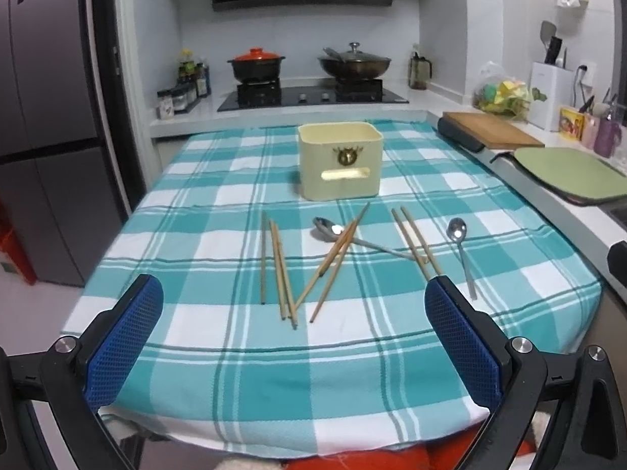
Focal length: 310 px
1. Depth to the red-lidded pot, please. Tell me briefly.
119.2 cm or so.
2. Before the grasp: does the red-lidded pot fit within a 10 cm grip aperture? Yes or no?
No.
3. Could you estimate how far the fridge is from the camera? Answer in a sentence.
I'd say 103.8 cm.
